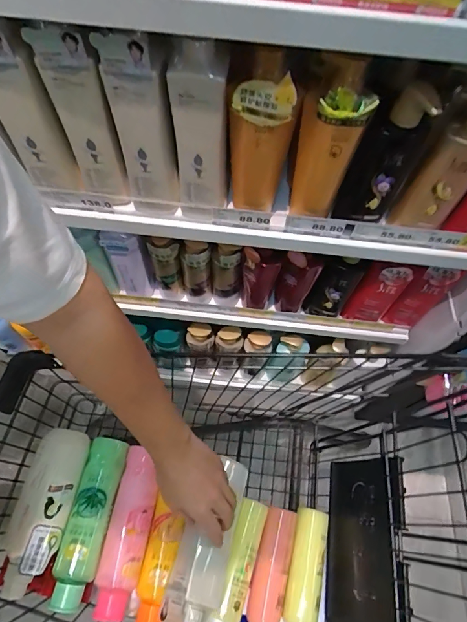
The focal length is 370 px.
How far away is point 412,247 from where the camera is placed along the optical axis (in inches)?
23.35

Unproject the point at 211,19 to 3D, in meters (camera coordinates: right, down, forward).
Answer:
(-0.020, -0.269, 0.345)

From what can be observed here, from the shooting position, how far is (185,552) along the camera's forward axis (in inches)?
20.67

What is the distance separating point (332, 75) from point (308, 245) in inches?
9.63

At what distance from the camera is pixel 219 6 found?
0.339 m

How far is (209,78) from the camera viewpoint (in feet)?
1.394

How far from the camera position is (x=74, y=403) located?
73.8cm

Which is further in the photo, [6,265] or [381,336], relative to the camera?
[381,336]

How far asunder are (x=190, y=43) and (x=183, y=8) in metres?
0.061

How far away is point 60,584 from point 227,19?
2.306 ft

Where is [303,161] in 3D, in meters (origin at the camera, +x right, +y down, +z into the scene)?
(0.098, -0.211, 0.528)

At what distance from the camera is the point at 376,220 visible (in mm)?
565

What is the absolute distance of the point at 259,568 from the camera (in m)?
0.576

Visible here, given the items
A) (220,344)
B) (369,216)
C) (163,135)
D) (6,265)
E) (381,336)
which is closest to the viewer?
(6,265)

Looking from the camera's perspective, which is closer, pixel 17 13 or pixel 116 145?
pixel 17 13

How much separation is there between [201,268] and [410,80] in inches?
18.04

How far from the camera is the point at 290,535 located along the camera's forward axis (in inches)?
23.13

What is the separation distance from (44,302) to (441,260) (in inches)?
22.72

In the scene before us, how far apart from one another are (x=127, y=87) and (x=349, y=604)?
0.757 metres

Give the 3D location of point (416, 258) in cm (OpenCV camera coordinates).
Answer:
(29.6, -8.5, 60.2)

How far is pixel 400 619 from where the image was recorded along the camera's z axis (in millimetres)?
445

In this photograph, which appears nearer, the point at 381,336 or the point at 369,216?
the point at 369,216

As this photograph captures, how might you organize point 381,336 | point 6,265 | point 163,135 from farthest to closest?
point 381,336 > point 163,135 > point 6,265
